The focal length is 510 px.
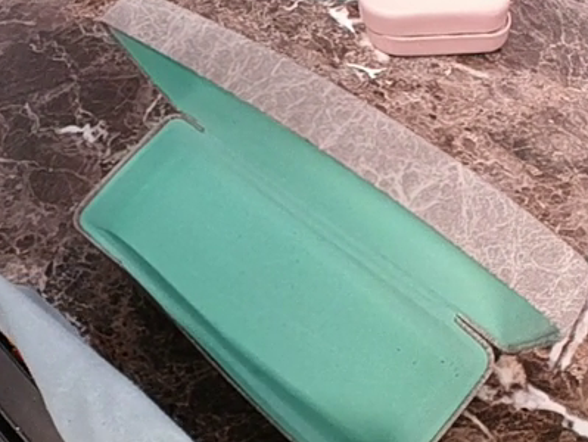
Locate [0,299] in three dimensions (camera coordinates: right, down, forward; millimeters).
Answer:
(-77, 20, 116)

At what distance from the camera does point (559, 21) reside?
224 mm

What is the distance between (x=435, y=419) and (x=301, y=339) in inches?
2.18

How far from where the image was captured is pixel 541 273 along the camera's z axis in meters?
0.10

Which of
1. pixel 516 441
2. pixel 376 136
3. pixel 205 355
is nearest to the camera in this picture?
pixel 376 136

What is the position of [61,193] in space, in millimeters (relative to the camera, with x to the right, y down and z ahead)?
(-109, -14, 221)

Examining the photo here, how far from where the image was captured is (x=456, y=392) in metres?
0.16

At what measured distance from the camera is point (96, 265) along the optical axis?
0.667ft

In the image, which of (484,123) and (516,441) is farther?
(484,123)

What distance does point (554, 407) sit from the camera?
0.16m

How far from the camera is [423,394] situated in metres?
0.17

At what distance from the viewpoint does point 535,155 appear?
0.650 feet

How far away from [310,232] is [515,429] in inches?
4.12

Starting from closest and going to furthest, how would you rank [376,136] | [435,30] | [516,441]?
1. [376,136]
2. [516,441]
3. [435,30]

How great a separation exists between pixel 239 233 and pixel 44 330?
0.10m

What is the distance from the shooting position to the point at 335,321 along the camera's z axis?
180mm

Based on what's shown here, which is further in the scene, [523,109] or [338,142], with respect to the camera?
[523,109]

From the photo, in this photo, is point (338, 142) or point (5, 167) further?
point (5, 167)

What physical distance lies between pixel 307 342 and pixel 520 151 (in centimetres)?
11.9

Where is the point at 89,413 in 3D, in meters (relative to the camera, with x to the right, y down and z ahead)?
(-0.047, 0.045, 0.105)

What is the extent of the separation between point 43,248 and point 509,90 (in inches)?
8.80

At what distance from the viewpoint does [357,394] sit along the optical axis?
6.62 inches

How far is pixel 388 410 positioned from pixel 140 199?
5.06 inches
